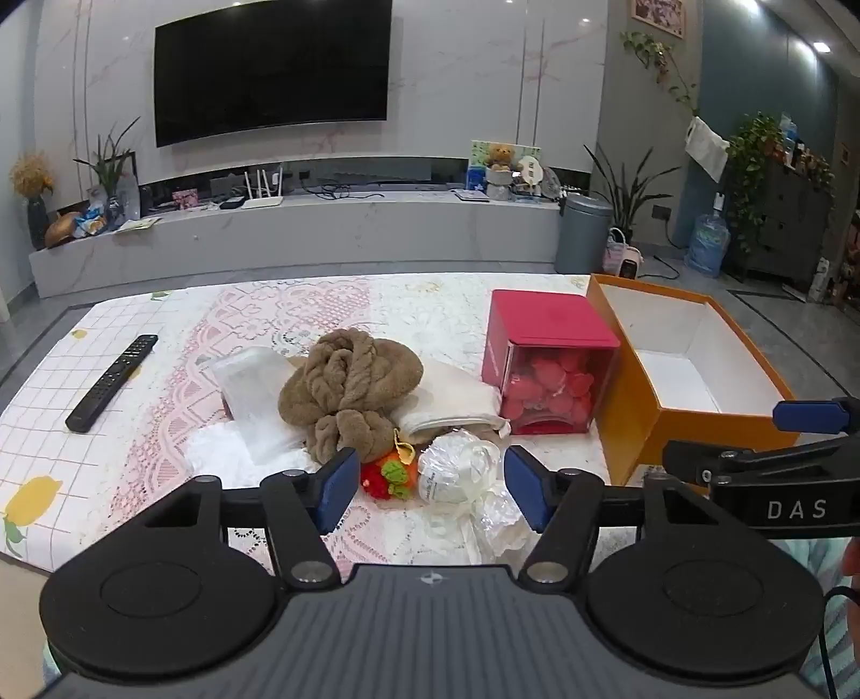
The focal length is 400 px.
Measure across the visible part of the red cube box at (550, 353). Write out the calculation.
Actual size ≈ 16.0 cm
Opposite edges: (540, 433), (559, 293)
Size in the image = √((559 - 540)² + (433 - 293)²) = 141 px
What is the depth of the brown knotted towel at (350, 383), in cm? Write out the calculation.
Actual size ≈ 12.4 cm
Opposite edges: (319, 462), (370, 336)
Size in the image = √((370 - 319)² + (462 - 336)²) = 136 px
Depth = focal length × actual size / size in the image = 400 × 12.4 / 136 = 36.5 cm
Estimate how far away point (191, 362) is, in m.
0.496
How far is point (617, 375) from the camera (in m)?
0.384
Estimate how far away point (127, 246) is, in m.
1.558
